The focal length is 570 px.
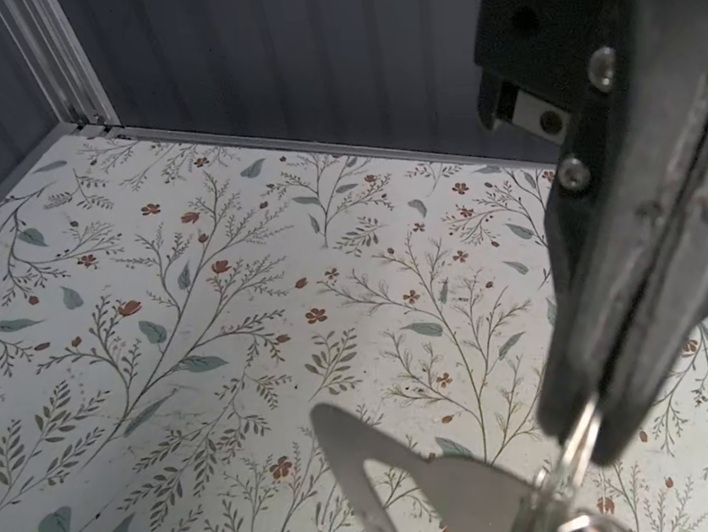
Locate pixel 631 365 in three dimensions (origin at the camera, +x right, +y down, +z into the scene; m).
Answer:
(0.030, 0.010, 0.056)

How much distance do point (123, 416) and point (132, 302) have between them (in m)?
0.107

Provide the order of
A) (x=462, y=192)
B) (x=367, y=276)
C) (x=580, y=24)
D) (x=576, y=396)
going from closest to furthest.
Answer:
(x=576, y=396), (x=580, y=24), (x=367, y=276), (x=462, y=192)

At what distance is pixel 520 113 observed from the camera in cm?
14.3

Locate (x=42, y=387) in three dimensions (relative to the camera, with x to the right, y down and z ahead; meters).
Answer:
(-0.215, 0.087, 0.504)

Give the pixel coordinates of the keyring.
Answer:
(474, 523)

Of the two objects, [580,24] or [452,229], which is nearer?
[580,24]

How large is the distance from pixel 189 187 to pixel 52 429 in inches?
9.99

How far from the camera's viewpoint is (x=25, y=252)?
2.008ft

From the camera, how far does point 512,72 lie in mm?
131

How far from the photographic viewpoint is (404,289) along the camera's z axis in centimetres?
51.1

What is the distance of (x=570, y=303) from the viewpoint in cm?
6.3

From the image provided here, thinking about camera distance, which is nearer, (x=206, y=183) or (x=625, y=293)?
(x=625, y=293)

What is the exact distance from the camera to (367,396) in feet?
1.458

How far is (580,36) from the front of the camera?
11.5 cm

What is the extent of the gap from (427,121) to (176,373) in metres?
0.376

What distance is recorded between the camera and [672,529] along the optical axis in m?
0.326

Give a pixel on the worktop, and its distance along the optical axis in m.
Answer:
[70, 427], 0.475 m

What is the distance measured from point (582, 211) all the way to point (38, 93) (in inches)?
30.05
